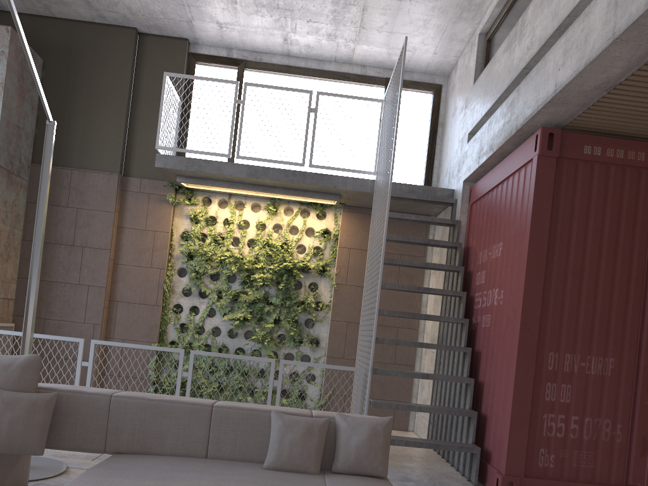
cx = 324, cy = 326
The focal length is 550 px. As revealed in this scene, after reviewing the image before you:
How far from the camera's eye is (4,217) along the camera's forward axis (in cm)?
686

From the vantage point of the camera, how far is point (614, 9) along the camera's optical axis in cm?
338

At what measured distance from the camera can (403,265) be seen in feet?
20.4

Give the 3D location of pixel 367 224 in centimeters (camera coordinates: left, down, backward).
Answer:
(-59, -139, -760)

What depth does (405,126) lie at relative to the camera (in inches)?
309

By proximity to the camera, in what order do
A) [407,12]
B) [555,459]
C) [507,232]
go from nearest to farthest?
1. [555,459]
2. [507,232]
3. [407,12]

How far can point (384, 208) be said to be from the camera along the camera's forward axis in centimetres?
560

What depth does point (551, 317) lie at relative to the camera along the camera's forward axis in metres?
4.60

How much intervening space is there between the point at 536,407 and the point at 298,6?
528 centimetres

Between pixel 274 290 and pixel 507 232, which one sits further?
pixel 274 290

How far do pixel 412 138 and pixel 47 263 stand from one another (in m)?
5.27

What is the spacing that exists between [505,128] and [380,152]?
5.73ft

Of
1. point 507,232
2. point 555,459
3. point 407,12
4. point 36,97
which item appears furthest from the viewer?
point 36,97

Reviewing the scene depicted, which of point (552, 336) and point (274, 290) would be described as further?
point (274, 290)

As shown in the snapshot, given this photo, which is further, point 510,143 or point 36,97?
point 36,97

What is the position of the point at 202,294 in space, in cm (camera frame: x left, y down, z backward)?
(172, -45, -787)

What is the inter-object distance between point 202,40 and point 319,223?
9.68ft

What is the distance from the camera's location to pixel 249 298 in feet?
24.9

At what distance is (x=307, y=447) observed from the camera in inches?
129

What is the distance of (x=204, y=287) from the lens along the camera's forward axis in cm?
766

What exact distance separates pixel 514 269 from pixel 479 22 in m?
3.45

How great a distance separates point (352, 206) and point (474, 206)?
1875 mm

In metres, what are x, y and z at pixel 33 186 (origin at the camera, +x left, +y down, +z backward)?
(3.85, -1.85, -7.35)
